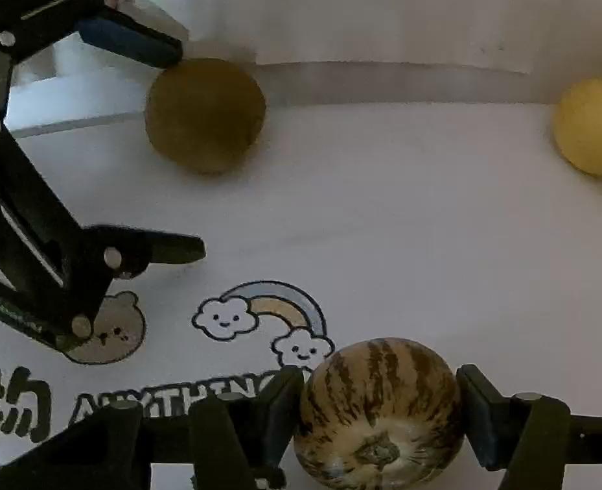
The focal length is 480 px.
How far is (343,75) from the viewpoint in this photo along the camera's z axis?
0.730 ft

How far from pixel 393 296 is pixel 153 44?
0.451ft

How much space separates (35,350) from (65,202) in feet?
0.206

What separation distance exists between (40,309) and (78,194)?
0.280 feet

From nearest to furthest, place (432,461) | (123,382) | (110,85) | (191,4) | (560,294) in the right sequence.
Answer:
(432,461), (123,382), (560,294), (191,4), (110,85)

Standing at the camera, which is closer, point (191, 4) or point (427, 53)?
point (191, 4)

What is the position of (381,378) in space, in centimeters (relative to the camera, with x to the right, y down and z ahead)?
(1.7, 2.9, 10.1)

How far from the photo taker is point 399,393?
98mm

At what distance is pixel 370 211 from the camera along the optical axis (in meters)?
0.176

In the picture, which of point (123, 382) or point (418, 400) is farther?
point (123, 382)

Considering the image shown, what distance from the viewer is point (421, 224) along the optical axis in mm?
173

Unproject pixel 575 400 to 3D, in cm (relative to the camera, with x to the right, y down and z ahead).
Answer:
(8.5, 5.0, 13.0)

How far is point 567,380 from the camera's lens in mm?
135

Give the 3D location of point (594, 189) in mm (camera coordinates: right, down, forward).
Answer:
(132, -27, 191)

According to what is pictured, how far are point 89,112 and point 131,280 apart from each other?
0.101m

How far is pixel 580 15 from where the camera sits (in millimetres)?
211

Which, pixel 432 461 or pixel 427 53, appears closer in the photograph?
pixel 432 461

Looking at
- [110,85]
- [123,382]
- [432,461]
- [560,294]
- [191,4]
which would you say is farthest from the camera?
[110,85]

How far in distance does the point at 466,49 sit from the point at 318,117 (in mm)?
89

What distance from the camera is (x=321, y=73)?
0.220 metres

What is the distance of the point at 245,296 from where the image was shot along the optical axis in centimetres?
15.3

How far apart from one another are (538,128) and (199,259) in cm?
17.2

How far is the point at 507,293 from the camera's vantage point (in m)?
0.155
